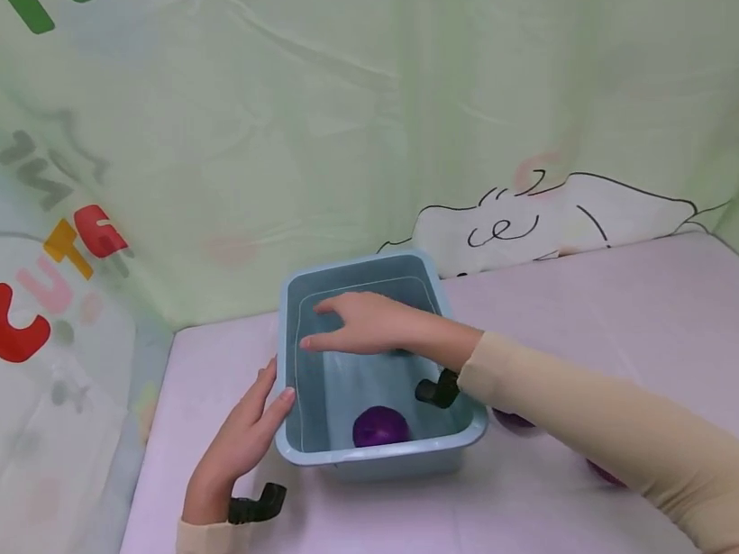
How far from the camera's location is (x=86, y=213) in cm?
61.2

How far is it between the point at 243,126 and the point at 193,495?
47.1 cm

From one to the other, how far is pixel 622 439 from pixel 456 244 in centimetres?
50.8

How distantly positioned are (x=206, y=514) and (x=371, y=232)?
48.1 centimetres

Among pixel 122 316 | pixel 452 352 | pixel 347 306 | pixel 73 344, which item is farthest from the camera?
pixel 122 316

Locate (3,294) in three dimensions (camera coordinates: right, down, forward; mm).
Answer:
(-433, 24, 465)

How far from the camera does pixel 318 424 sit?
24.40 inches

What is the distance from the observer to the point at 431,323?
43.3cm

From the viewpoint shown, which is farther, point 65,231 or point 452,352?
point 65,231

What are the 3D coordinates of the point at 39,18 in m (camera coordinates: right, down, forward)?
(-0.322, -0.281, 0.382)

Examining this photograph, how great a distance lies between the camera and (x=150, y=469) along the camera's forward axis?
639 millimetres

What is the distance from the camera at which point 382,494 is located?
578mm

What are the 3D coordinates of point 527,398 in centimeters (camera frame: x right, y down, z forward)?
(13.4, 11.5, 39.0)

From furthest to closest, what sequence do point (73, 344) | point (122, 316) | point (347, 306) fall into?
1. point (122, 316)
2. point (73, 344)
3. point (347, 306)

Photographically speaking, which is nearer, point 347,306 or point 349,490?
point 347,306

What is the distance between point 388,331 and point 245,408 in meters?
0.21

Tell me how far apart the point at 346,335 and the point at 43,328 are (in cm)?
39.7

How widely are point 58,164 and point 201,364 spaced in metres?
0.43

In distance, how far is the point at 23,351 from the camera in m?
0.48

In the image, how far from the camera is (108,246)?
658mm

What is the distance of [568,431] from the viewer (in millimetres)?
386

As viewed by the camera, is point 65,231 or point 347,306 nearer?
point 347,306

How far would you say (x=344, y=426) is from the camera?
25.19 inches
